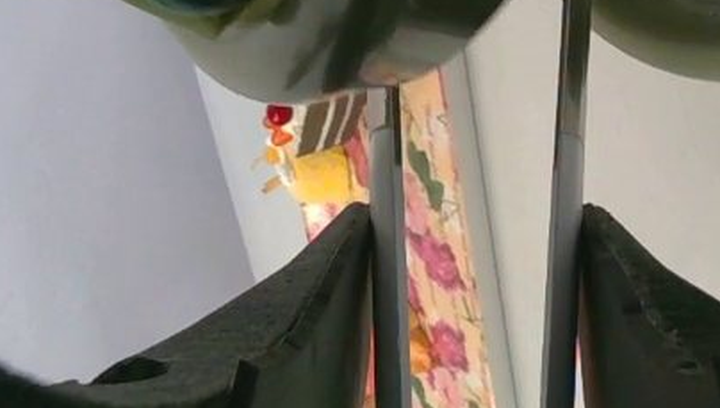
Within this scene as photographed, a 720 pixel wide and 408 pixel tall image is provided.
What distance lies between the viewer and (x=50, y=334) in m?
0.78

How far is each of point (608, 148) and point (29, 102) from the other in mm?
667

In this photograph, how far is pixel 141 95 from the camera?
813mm

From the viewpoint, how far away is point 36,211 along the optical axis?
2.555 ft

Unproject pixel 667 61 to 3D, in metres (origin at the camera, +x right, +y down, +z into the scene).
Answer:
(0.080, -0.037, 0.188)

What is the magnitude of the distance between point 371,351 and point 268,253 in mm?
573

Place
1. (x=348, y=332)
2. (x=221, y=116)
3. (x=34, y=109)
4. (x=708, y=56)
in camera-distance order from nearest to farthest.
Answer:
(x=348, y=332), (x=708, y=56), (x=221, y=116), (x=34, y=109)

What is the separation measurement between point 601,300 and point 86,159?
0.75 m

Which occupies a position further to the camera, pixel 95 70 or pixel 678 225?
pixel 95 70

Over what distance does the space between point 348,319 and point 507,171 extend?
0.20m

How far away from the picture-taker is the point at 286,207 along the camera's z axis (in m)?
0.61

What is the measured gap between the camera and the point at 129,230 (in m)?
0.81

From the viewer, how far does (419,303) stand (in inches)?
16.09

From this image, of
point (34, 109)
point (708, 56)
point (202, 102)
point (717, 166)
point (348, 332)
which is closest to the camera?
point (348, 332)

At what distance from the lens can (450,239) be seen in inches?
14.07

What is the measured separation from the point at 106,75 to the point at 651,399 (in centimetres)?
79.0

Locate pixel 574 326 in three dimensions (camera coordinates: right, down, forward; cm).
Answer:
(3.7, 2.1, 13.0)

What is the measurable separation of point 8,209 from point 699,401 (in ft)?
2.59

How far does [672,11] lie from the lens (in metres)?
0.18

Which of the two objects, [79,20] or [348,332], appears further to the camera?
[79,20]

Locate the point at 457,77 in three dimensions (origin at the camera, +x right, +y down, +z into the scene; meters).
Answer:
(0.040, -0.052, 0.308)

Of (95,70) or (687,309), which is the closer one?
(687,309)

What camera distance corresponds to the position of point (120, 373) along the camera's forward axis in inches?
3.03
